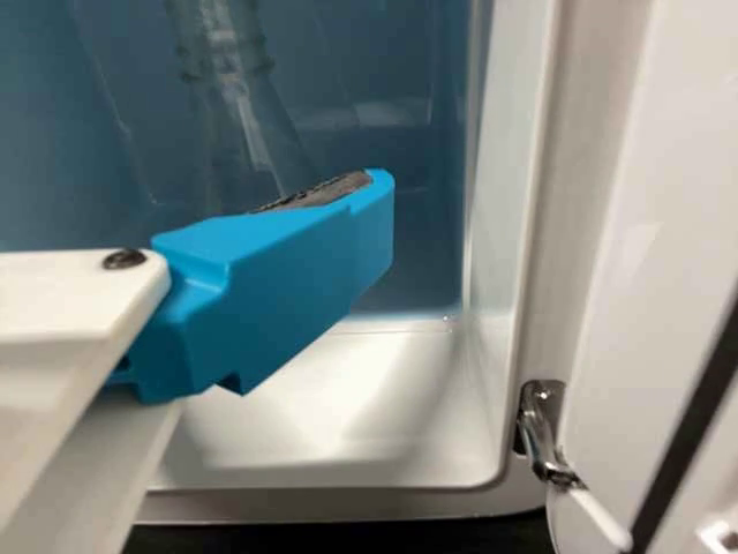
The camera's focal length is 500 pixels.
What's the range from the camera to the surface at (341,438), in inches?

7 inches

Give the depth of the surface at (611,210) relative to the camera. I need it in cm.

10 centimeters

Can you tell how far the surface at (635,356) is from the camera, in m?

0.10 meters

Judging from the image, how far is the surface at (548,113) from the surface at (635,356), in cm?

5 centimeters

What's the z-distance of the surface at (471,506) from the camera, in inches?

7 inches

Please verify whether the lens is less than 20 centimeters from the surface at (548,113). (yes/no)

yes

